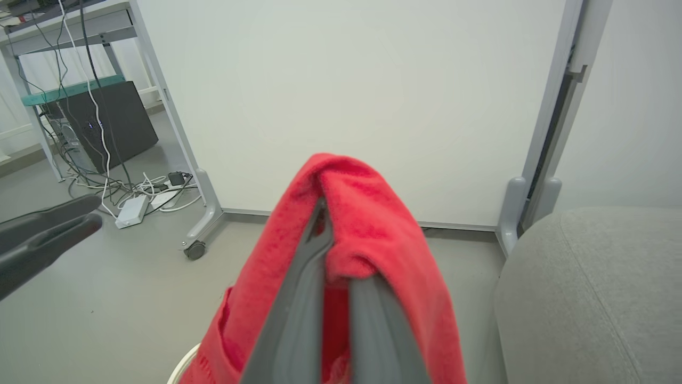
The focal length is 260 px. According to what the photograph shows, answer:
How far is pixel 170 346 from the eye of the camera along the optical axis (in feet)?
2.00

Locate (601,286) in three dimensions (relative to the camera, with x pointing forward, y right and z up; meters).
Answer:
(0.271, 0.290, -0.107)

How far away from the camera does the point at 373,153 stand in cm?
70.6

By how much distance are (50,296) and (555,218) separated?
1.35 meters

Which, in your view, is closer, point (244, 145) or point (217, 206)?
point (244, 145)

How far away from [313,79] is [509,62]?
43.1 cm

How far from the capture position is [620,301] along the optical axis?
0.25 metres

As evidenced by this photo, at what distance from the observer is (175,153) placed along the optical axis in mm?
1720

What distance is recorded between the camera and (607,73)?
489 mm

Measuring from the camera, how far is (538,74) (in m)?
0.53

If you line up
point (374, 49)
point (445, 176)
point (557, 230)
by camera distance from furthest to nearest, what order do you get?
point (445, 176) > point (374, 49) > point (557, 230)

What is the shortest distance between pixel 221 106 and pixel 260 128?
0.13 meters

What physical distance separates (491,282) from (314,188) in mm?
756

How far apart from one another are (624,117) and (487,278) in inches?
18.74

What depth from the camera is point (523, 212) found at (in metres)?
0.71

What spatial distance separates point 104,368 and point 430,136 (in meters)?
0.96

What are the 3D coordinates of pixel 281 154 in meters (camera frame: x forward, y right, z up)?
(0.778, -0.171, 0.104)

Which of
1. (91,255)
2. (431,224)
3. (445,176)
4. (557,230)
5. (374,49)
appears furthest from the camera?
(91,255)

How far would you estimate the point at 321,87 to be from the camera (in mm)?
645

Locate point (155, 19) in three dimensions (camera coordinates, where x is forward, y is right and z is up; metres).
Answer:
(0.647, -0.471, 0.438)

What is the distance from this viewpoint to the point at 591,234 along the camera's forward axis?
1.077 feet

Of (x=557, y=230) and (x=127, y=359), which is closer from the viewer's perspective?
(x=557, y=230)
